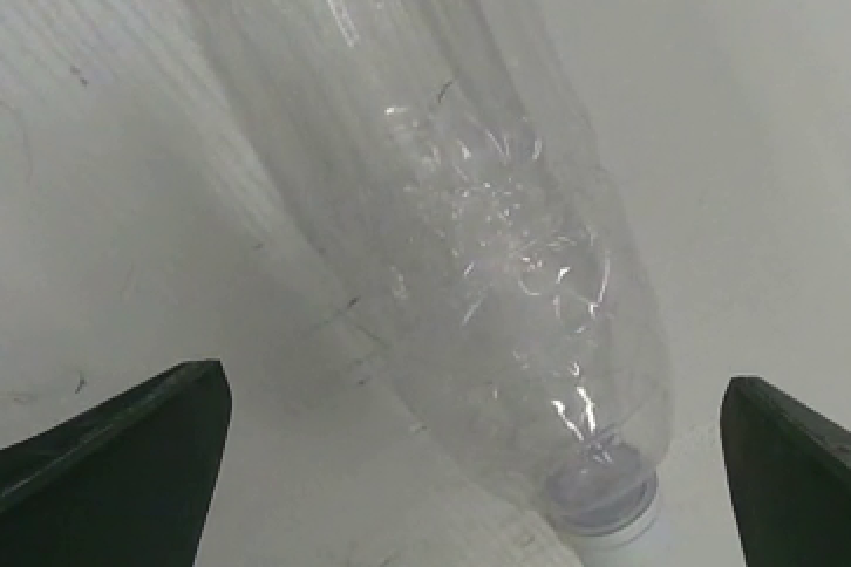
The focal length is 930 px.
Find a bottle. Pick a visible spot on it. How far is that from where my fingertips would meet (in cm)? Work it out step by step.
Where the fingertips would meet: at (470, 388), depth ~ 14.9 cm
Bottle: at (493, 308), depth ~ 24.0 cm
Ahead = object depth - fingertip depth = 24.0 - 14.9 = 9.1 cm
Right of the fingertips ~ 0.3 cm
Down from the fingertips ~ -1.0 cm
Straight-line distance = sqrt(ahead**2 + right**2 + down**2) = sqrt(9.1**2 + 0.3**2 + (-1.0)**2) = 9.2 cm
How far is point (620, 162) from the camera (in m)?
0.27
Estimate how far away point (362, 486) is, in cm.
25.6
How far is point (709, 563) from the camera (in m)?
0.31
